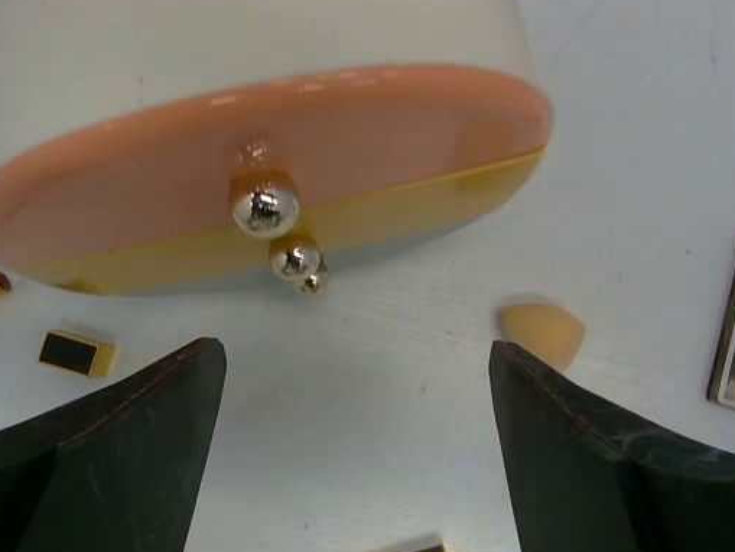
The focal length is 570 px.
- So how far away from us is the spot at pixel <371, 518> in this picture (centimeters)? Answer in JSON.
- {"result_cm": 36.9}
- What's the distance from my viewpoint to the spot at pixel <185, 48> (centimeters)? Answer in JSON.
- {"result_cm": 14.5}
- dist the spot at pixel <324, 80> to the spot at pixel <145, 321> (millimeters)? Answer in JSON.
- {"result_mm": 292}
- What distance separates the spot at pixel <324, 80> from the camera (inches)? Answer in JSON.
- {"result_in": 5.7}
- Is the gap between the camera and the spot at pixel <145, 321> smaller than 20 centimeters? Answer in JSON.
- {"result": false}
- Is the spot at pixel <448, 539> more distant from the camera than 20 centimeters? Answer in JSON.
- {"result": true}
